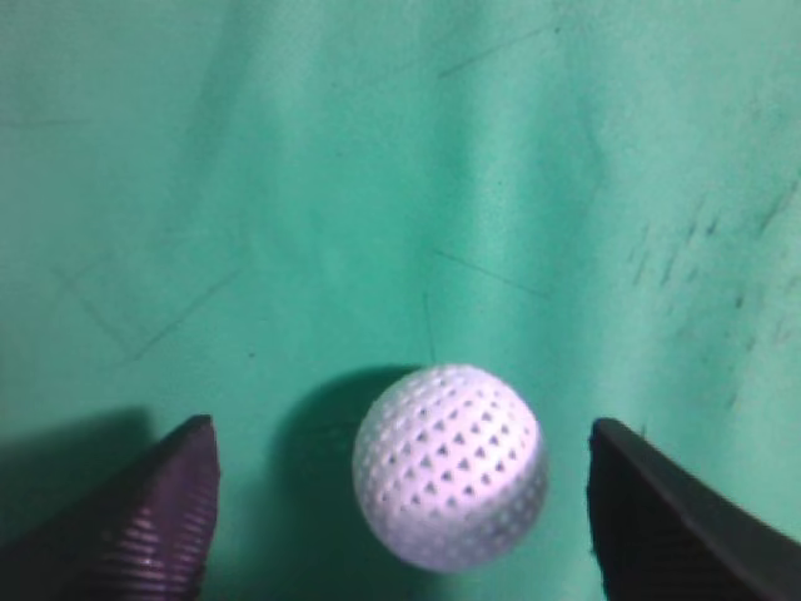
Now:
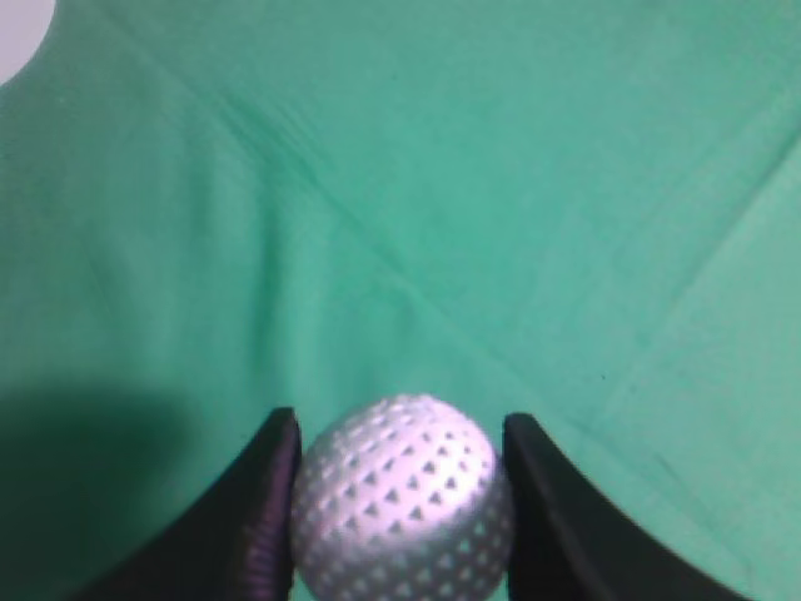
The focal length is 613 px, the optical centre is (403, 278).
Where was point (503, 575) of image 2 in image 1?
on the gripper
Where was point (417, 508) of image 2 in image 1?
moved
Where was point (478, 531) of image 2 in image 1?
moved
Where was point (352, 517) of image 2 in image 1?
moved
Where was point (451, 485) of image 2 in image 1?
moved
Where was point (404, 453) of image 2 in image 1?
moved
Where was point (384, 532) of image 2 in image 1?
moved
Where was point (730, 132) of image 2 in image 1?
out of view
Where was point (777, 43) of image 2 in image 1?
out of view
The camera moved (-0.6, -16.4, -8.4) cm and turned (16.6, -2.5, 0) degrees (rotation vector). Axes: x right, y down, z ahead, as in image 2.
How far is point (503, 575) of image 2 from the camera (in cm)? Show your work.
In image 1: it moves with the camera, so can't triangulate
Depth ≈ 9.9 cm
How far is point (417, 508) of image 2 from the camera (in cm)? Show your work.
In image 1: it moved, so can't triangulate
Depth ≈ 9.3 cm
